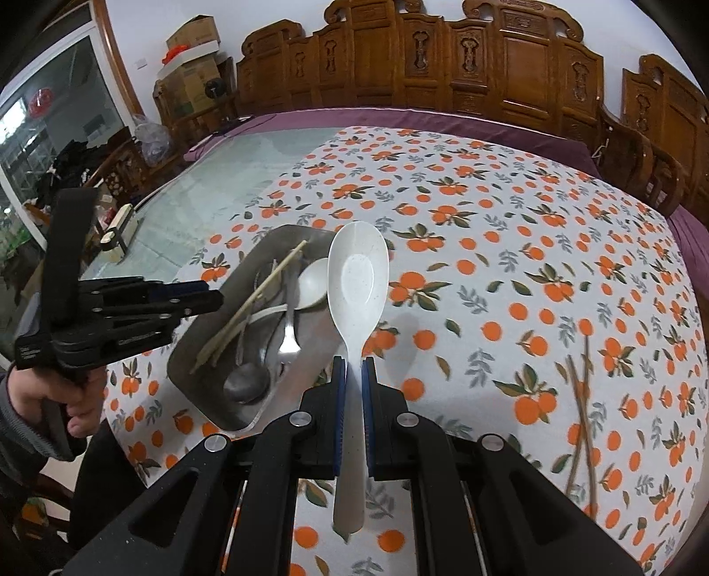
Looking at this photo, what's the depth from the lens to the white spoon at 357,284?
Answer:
I'd estimate 149 millimeters.
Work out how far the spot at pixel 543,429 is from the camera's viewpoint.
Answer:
Close to 171 millimeters.
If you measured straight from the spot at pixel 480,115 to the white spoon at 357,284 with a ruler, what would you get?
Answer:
Best guess: 1172 millimeters.
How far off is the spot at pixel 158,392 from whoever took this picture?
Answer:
252 millimeters or so.
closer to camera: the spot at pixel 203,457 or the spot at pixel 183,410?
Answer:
The closer one is the spot at pixel 203,457.
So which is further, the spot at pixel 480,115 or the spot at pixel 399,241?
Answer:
The spot at pixel 480,115, I'd say.
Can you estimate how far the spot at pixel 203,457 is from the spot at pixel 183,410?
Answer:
roughly 241 millimeters
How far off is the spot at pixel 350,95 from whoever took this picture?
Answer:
Approximately 1101 millimeters.
